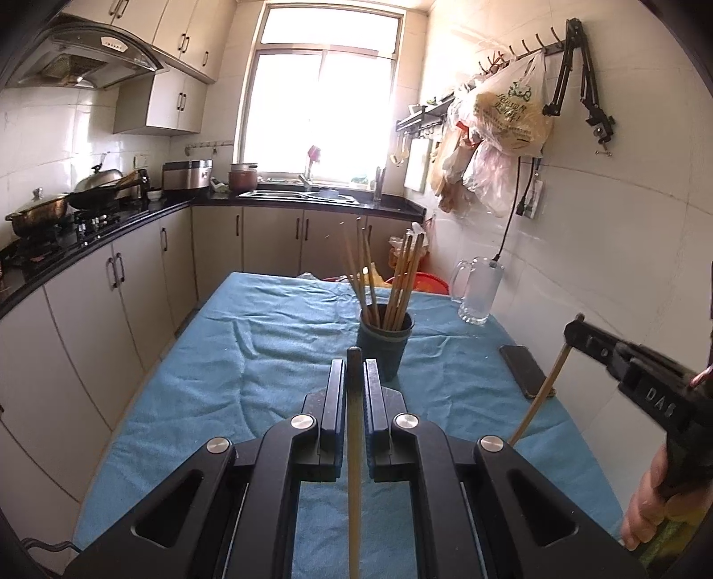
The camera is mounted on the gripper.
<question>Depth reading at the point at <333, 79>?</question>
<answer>164.9cm</answer>
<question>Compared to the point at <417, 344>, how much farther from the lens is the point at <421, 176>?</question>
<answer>104.8cm</answer>
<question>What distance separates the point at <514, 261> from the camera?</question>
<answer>74.3cm</answer>
